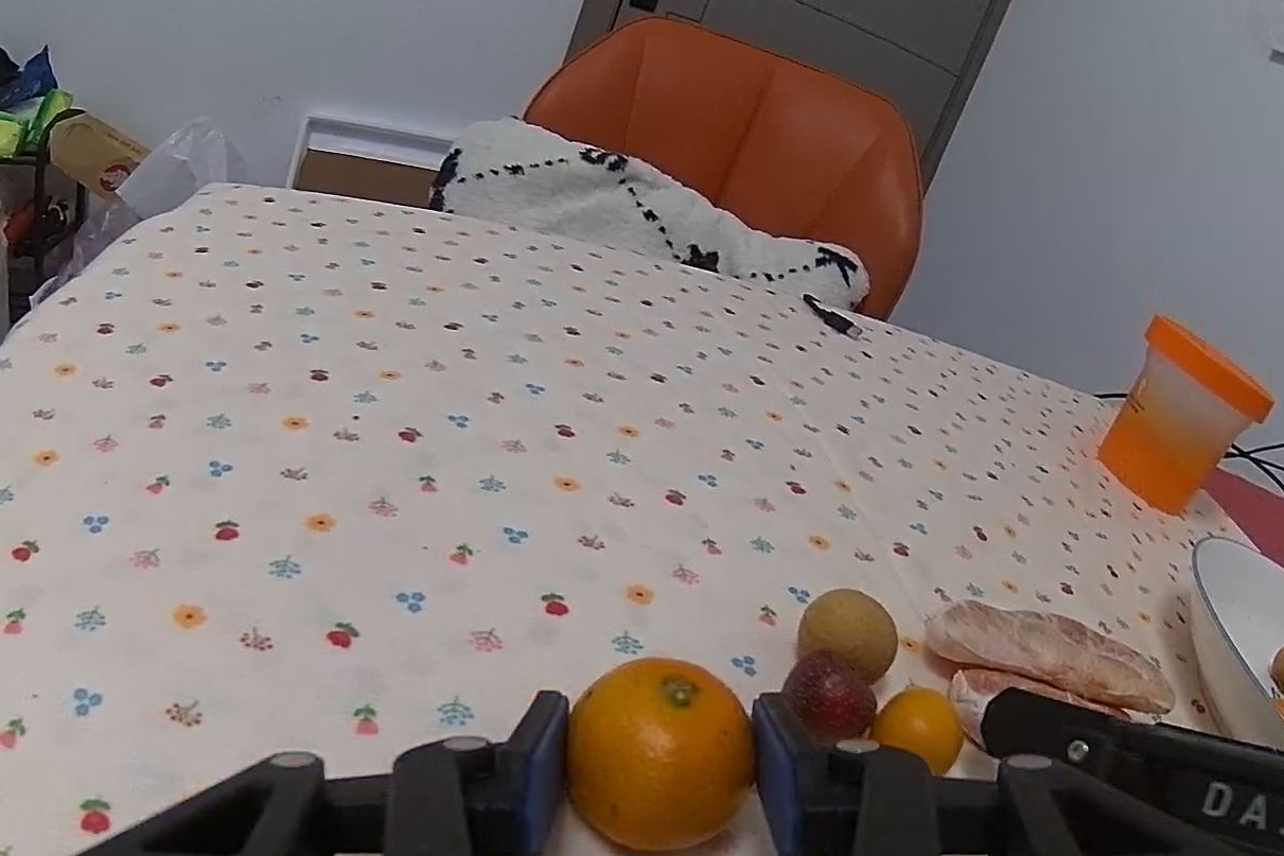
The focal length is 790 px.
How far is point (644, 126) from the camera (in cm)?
82.4
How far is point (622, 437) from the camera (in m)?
0.28
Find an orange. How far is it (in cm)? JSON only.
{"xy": [661, 752], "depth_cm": 13.2}
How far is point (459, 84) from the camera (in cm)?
134.4
